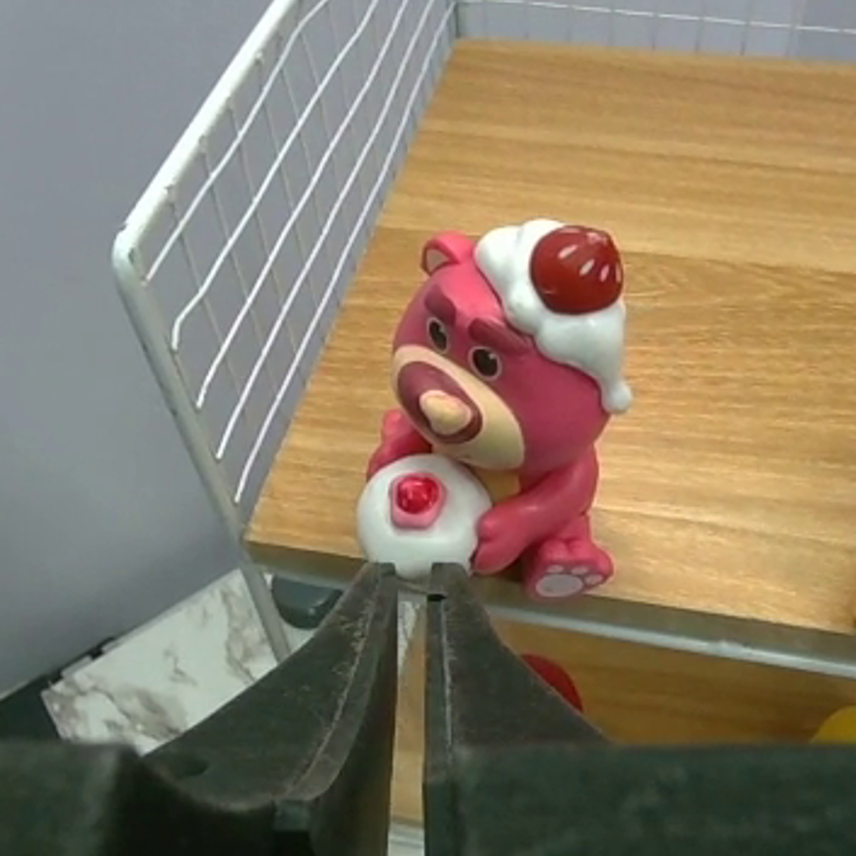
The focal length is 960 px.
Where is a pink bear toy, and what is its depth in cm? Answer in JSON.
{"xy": [508, 343], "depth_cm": 13.7}
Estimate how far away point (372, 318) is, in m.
0.21
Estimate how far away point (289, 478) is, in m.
0.18
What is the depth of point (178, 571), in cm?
67.8
